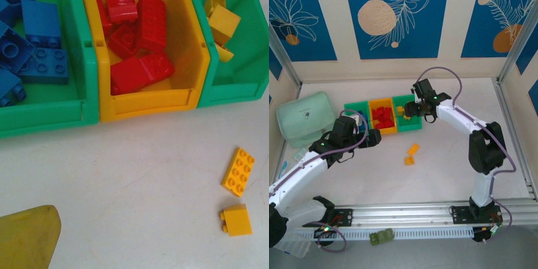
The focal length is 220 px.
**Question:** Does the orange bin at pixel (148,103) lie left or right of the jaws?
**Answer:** left

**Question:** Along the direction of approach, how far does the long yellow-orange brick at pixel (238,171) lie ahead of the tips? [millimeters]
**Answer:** about 184 mm

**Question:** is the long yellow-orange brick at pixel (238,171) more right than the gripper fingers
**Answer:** yes

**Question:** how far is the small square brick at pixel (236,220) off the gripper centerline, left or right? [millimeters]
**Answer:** 87 mm right

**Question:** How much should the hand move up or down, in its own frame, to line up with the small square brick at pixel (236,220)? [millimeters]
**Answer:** 145 mm down

